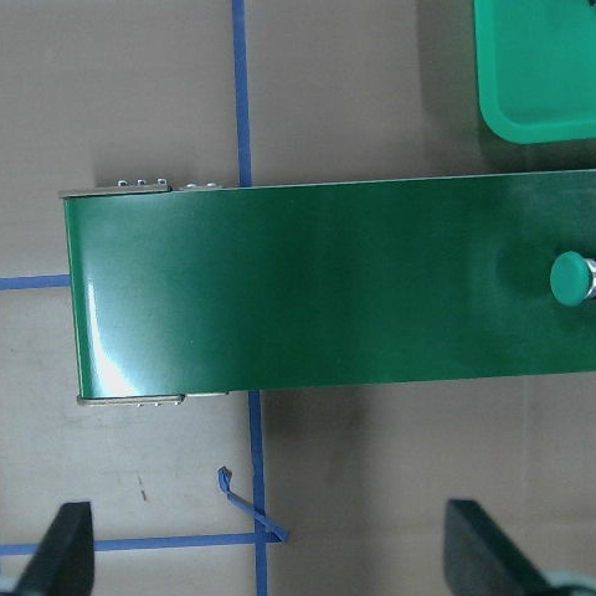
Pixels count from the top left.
the green-capped button gripper-relative location (m) = 0.229 right, then 0.047 up, then 0.249 forward
